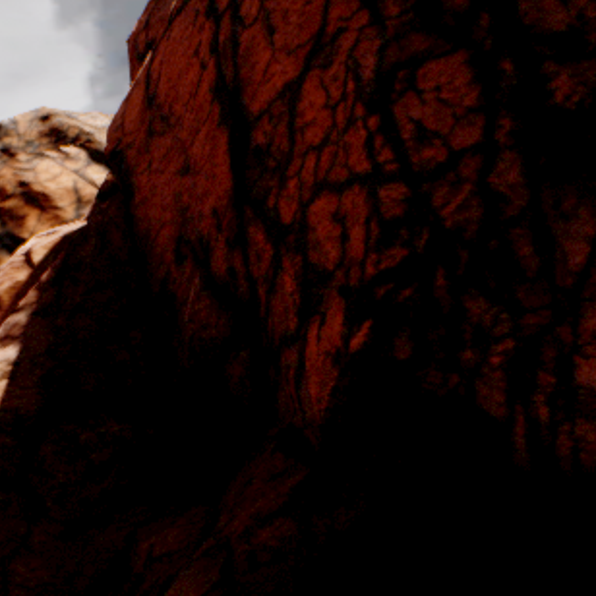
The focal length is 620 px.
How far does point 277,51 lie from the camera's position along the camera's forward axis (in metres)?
11.7

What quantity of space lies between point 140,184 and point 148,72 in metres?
2.72

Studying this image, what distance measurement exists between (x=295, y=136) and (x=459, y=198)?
3137 millimetres

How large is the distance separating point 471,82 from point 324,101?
218cm

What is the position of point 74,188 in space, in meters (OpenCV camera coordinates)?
(-13.76, -6.61, 37.44)

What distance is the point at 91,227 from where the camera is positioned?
47.9 ft

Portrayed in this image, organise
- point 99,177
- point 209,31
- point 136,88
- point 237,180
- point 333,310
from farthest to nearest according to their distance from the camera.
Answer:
point 99,177 > point 136,88 > point 209,31 > point 237,180 > point 333,310

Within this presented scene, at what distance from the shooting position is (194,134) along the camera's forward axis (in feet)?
44.5

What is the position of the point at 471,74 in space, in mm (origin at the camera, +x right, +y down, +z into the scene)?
(2352, -3105, 10045)

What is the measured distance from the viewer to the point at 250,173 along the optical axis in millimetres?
11943

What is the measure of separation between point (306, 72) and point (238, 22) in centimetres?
264

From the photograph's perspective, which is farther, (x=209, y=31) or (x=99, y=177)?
(x=99, y=177)

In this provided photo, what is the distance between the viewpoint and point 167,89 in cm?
1463

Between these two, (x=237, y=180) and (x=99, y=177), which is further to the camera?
(x=99, y=177)

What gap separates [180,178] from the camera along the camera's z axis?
13910 millimetres

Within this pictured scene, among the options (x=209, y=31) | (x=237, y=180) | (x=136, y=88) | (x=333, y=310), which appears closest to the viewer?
(x=333, y=310)

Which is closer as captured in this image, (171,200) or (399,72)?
(399,72)

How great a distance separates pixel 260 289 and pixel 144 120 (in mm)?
6236

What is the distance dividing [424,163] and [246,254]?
369cm

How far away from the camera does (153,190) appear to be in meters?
14.5

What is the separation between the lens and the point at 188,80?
13915mm

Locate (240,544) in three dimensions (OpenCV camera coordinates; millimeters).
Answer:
(-823, 3535, 8457)

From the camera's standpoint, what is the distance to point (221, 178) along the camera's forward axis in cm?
1266
